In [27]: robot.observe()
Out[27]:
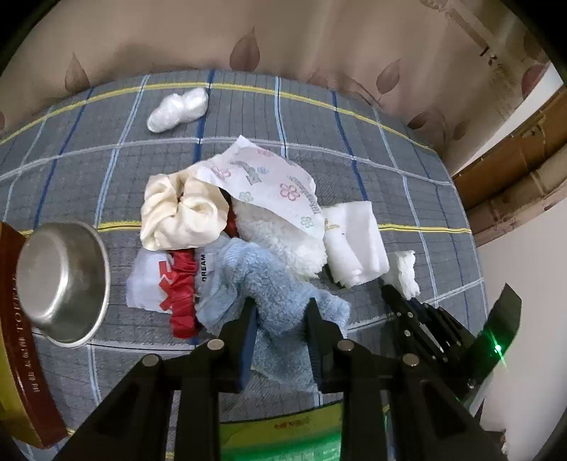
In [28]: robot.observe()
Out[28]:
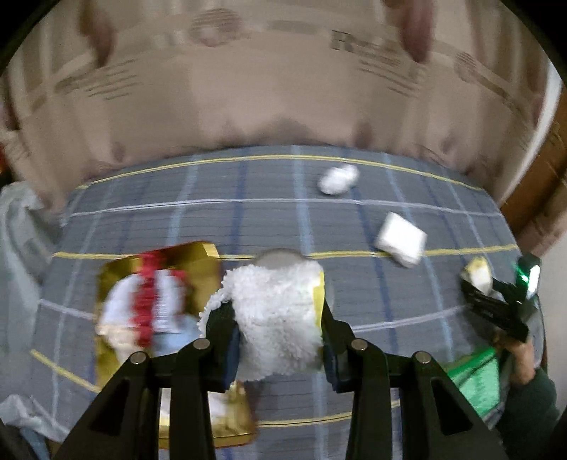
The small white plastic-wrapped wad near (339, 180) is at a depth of 13.8 in.
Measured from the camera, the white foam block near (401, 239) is 11.5 in away.
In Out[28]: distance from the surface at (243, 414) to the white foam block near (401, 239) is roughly 12.0 in
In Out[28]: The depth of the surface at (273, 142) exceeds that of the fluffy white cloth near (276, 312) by 12.4 in.
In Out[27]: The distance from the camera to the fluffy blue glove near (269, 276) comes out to 4.9 in.
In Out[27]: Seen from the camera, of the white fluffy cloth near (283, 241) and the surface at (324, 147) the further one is the surface at (324, 147).
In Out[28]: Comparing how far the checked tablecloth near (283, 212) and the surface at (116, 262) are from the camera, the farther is the checked tablecloth near (283, 212).
